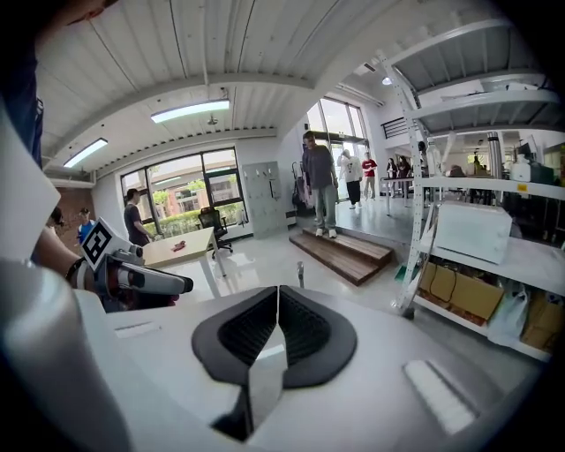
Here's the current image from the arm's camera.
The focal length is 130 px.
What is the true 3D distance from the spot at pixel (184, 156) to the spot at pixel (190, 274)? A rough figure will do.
293 centimetres
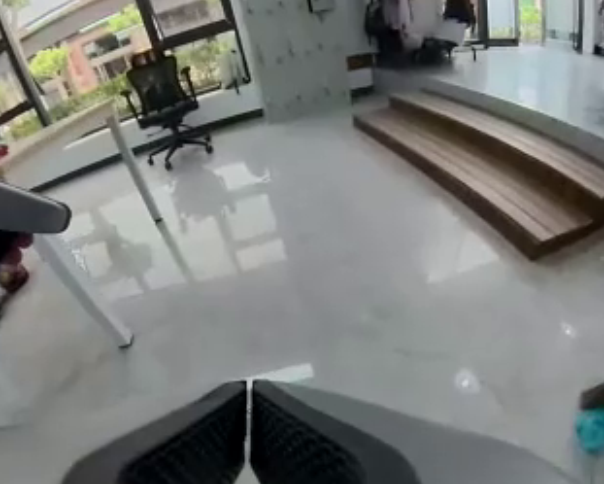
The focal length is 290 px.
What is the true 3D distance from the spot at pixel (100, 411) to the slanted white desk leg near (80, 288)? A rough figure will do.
39 centimetres
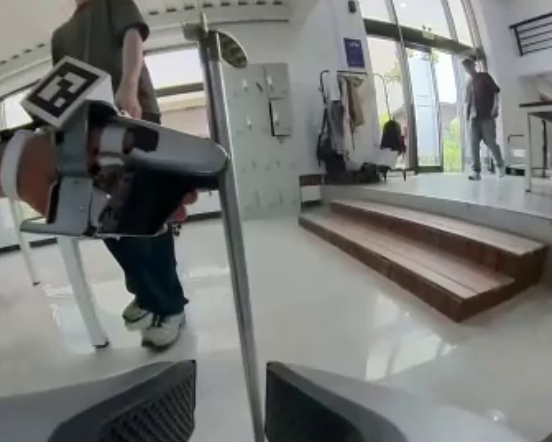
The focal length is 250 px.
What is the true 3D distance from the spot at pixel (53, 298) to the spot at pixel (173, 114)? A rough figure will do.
276 centimetres
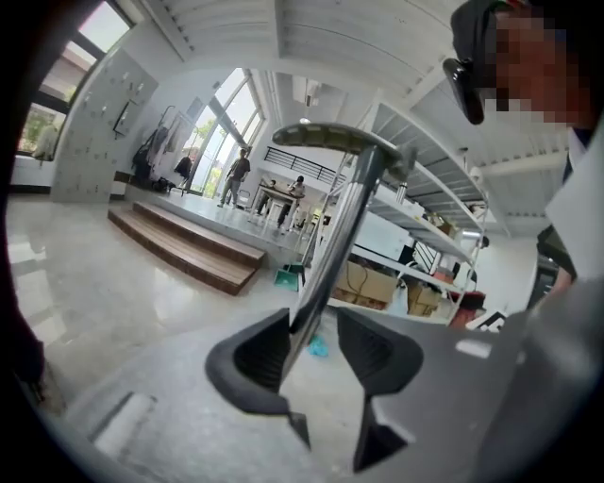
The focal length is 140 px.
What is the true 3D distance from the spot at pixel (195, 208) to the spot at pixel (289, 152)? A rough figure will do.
603 centimetres
